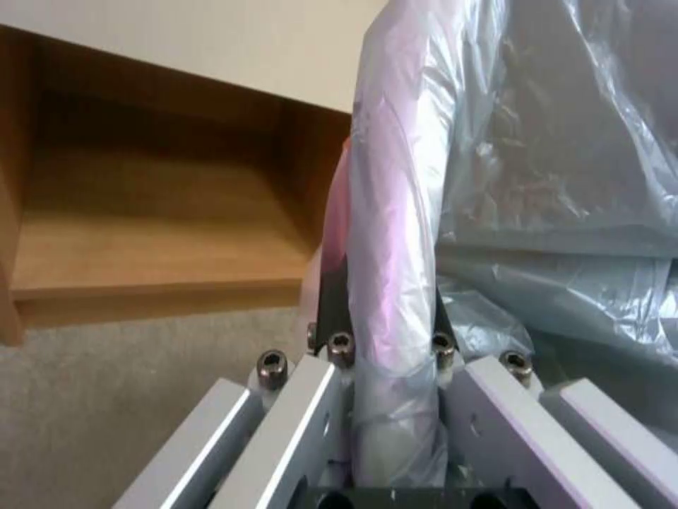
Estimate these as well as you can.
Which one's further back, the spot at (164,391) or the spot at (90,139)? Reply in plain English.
The spot at (90,139) is further away.
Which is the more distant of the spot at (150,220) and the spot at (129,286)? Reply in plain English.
Probably the spot at (150,220).
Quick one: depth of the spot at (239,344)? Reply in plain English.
The camera is 0.495 m from the spot at (239,344).
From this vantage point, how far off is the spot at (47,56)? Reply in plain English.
0.506 m from the camera.
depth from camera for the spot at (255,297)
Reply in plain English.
0.519 m.
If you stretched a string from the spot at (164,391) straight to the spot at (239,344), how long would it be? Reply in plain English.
0.107 m or so.
